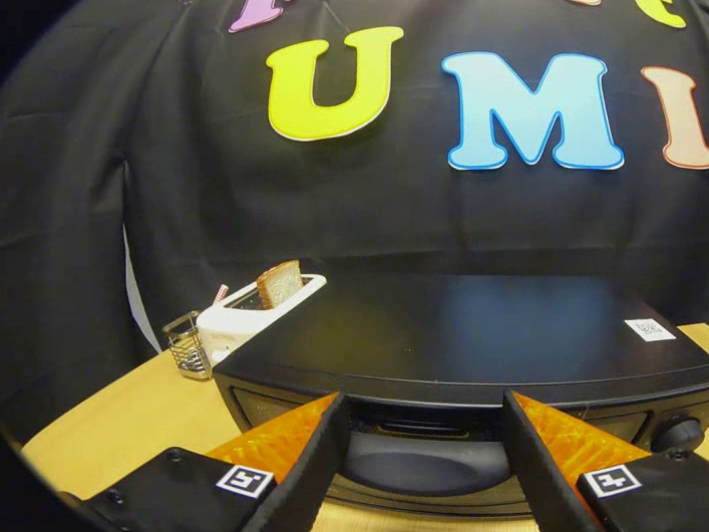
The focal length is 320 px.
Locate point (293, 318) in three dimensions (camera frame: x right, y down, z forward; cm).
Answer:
(-5.0, 4.7, 25.2)

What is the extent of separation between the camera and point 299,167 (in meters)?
0.619

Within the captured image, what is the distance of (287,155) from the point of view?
0.622 m

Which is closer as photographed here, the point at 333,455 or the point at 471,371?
the point at 333,455

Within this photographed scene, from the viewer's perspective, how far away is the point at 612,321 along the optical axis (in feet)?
0.573

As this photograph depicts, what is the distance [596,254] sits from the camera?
1.576 feet

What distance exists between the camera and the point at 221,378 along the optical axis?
17.8 cm

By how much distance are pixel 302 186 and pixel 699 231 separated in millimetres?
863

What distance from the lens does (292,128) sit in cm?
60.5

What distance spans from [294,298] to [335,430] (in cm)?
30.0

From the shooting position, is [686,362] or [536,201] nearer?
[686,362]

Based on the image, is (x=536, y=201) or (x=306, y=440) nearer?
(x=306, y=440)

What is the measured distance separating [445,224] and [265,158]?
1.341 feet

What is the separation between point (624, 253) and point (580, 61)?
18.68 inches

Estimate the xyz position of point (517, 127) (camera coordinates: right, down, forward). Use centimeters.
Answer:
(28.1, -29.3, 48.1)

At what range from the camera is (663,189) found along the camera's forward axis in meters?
0.399

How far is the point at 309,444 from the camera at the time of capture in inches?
3.78
